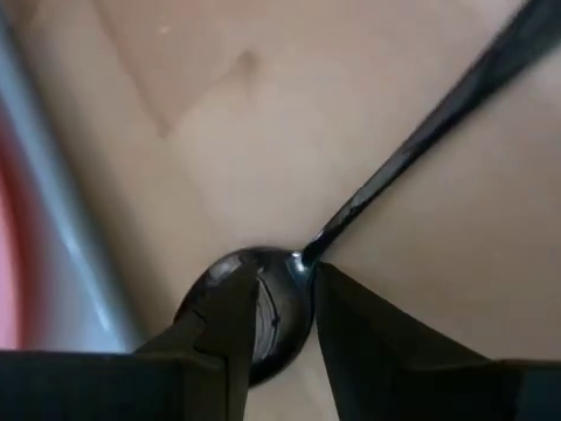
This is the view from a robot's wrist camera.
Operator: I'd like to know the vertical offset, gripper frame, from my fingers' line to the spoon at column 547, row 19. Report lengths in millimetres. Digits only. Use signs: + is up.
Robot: 67
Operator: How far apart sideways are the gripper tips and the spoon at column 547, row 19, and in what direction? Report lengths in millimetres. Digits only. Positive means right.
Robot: 51
